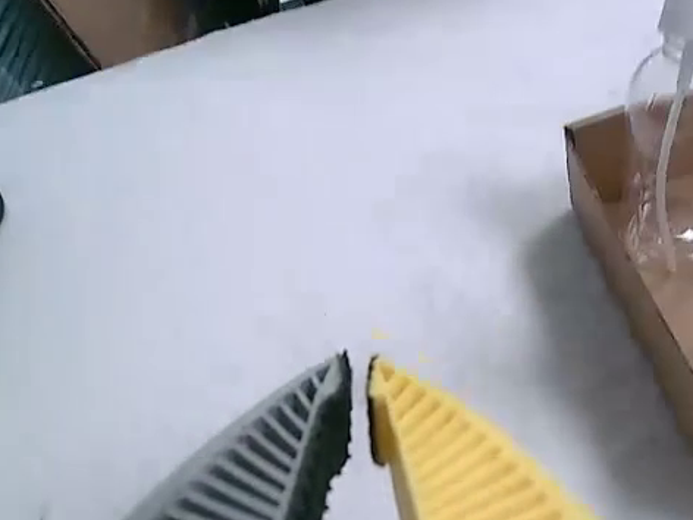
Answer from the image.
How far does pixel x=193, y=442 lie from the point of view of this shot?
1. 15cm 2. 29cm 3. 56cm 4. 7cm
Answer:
2
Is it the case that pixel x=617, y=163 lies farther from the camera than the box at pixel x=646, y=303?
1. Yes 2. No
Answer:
1
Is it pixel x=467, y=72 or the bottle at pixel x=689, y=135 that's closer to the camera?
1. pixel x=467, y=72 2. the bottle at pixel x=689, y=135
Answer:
2
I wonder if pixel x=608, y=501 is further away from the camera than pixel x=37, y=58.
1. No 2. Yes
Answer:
1
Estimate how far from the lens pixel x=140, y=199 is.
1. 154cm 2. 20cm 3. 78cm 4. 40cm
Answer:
4
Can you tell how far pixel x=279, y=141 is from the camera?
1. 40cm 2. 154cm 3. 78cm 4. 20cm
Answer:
1
